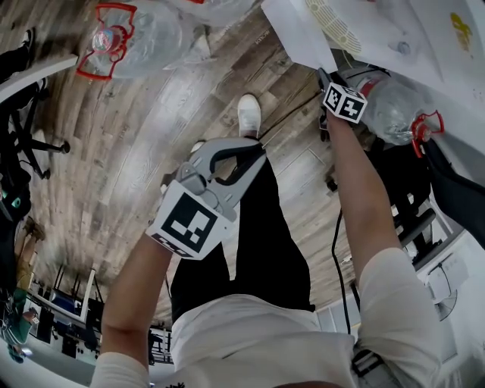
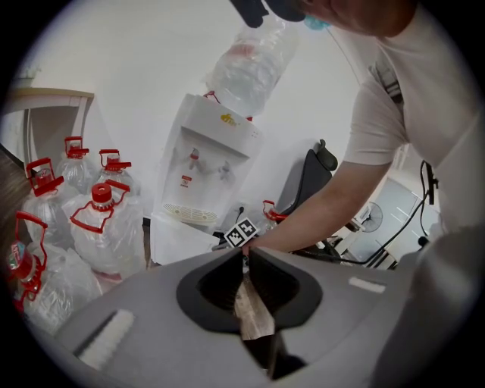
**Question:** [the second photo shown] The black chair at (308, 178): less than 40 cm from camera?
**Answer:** No

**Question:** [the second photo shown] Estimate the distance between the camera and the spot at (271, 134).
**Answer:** 67.1 cm

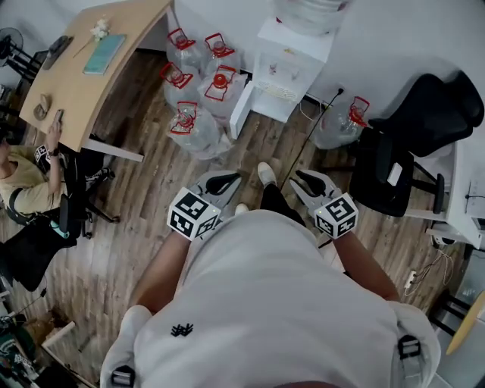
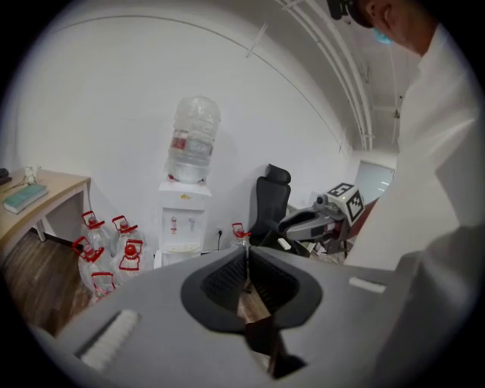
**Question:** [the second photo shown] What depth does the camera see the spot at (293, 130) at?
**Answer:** 70.2 cm

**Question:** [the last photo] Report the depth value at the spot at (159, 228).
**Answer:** 56.3 cm

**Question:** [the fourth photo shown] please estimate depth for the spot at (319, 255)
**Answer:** 167.3 cm

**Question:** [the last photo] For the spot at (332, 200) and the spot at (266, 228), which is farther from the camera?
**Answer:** The spot at (266, 228)

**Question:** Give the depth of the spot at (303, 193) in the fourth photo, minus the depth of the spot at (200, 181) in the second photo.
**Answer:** 117.1 cm

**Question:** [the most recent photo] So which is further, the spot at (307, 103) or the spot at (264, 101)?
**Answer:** The spot at (307, 103)

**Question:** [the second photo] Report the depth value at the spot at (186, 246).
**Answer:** 50.3 cm

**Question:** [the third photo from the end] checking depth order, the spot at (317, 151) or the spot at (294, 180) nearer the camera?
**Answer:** The spot at (317, 151)

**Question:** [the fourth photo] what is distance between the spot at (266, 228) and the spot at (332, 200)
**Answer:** 95.9 cm

